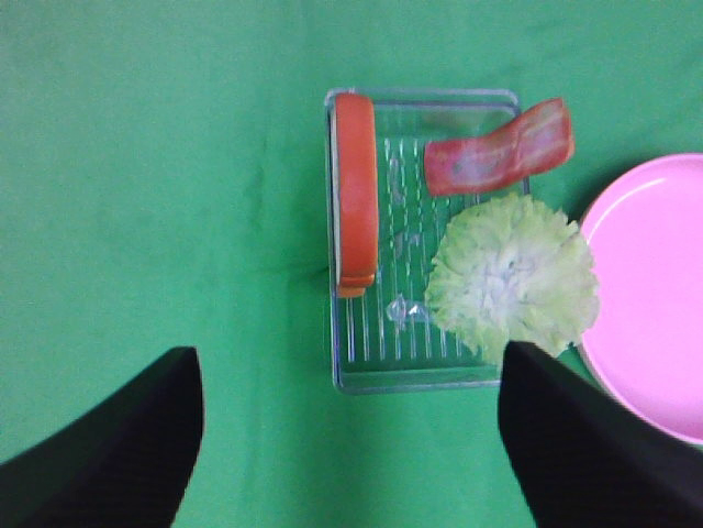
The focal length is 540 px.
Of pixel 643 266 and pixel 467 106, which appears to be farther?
pixel 643 266

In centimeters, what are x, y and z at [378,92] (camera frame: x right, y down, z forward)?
(2.2, -11.0, 40.8)

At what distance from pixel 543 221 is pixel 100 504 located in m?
0.317

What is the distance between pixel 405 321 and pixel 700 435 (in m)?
0.219

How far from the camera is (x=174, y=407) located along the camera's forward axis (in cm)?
10.2

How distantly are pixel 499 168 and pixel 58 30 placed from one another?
324 mm

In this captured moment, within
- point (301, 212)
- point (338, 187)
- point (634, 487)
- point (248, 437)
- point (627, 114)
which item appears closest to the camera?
point (634, 487)

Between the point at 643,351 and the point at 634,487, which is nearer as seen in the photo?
the point at 634,487

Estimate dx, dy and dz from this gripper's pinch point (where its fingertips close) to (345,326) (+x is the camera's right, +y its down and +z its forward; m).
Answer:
(-0.003, 0.028, 0.256)

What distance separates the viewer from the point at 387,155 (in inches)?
15.78

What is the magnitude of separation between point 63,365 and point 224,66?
0.230 metres

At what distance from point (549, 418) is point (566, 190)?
1.162ft

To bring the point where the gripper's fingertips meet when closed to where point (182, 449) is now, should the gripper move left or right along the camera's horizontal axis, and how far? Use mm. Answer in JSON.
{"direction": "left", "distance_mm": 33}

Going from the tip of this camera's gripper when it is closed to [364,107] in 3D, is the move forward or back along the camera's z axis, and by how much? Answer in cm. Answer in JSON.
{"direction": "forward", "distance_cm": 14.8}

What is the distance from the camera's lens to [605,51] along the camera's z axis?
445 millimetres

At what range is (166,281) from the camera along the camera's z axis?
1.194ft

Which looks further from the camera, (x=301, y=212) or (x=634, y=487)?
(x=301, y=212)

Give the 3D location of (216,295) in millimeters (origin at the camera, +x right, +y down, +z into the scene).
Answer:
(-90, 37, 367)

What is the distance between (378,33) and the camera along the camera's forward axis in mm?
418

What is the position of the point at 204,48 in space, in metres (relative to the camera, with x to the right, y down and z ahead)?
(-0.105, -0.138, 0.395)

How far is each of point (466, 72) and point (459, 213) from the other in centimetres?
11.8

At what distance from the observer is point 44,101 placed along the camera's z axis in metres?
0.372

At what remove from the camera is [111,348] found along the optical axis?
35.3 centimetres

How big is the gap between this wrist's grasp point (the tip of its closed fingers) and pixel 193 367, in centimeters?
3.4

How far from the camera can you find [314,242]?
383 mm

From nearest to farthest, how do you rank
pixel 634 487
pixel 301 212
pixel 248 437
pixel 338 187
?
pixel 634 487
pixel 338 187
pixel 248 437
pixel 301 212

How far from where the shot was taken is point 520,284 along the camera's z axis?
35.4cm
